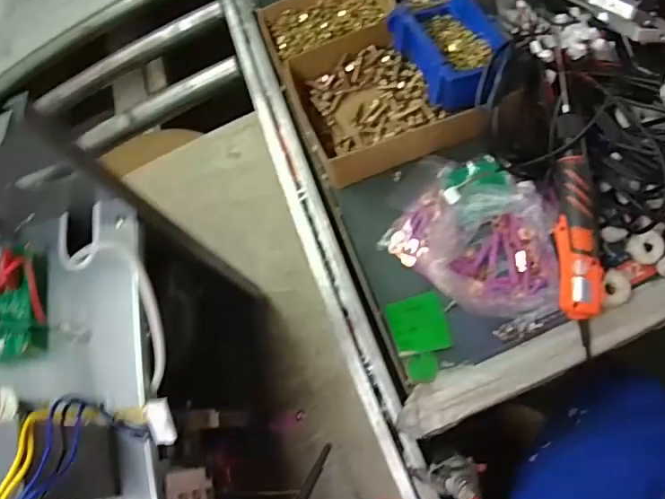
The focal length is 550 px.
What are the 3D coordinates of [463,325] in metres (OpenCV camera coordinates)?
(0.144, 0.084, 0.594)

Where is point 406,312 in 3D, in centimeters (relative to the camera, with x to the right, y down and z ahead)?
(8.4, 7.1, 62.5)

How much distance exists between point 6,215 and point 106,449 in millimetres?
225

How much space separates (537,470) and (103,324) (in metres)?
0.464

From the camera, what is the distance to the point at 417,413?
57.4cm

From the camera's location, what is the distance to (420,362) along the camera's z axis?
0.587 metres

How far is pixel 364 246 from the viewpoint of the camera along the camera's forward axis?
2.149 ft

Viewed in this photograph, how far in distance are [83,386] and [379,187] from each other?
427 millimetres

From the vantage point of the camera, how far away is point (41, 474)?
0.848ft

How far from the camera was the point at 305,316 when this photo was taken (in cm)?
66.4

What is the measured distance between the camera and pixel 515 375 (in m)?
0.572

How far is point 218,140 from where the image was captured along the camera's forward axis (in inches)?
31.41

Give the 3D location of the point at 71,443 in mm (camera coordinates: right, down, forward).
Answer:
(-155, 110, 283)

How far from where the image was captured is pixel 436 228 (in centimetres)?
61.8

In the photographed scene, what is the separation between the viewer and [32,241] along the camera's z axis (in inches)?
16.61
